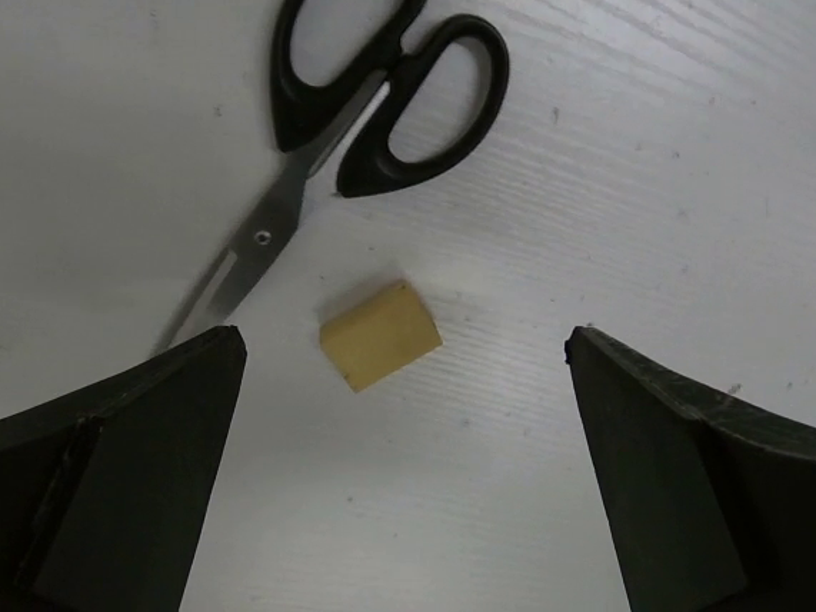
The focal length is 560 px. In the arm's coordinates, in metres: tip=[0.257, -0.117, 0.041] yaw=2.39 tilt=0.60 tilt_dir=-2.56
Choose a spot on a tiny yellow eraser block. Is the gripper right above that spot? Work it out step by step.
Tiny yellow eraser block: at (386, 332)
Where the gripper would land: (395, 304)
Offset right in the image: about -0.003 m
Offset up in the image: about -0.008 m
Image right, in the arm's axes = (cos(yaw), sin(yaw)) = (cos(2.39), sin(2.39)) = (-0.731, 0.683)
Image up, in the arm's axes = (-sin(yaw), cos(yaw)) = (-0.683, -0.731)
Move = offset right * image right + offset up * image up = -0.003 * (-0.731, 0.683) + (-0.008) * (-0.683, -0.731) = (0.008, 0.004) m
Target = tip + move = (0.257, -0.117) + (0.008, 0.004) = (0.265, -0.113) m
Distance to move = sqrt(0.008^2 + 0.004^2) = 0.009 m
Lined up (within 0.02 m)? 0.009 < 0.02, so yes
